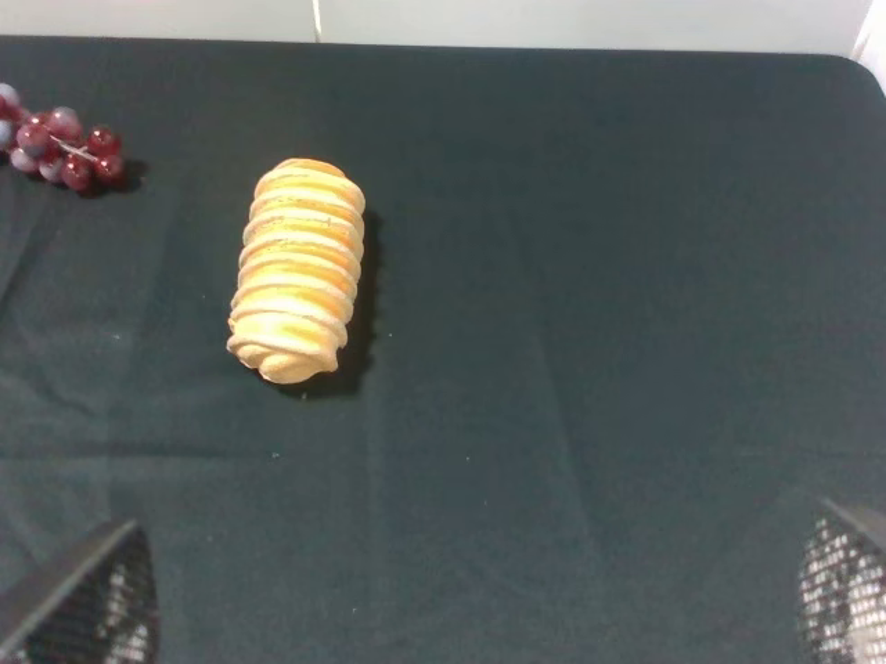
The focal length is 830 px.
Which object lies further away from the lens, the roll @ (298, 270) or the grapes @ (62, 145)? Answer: The grapes.
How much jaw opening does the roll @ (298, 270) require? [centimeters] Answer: ~6.5 centimeters.
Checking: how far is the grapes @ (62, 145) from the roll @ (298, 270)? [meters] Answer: ~0.185 meters.
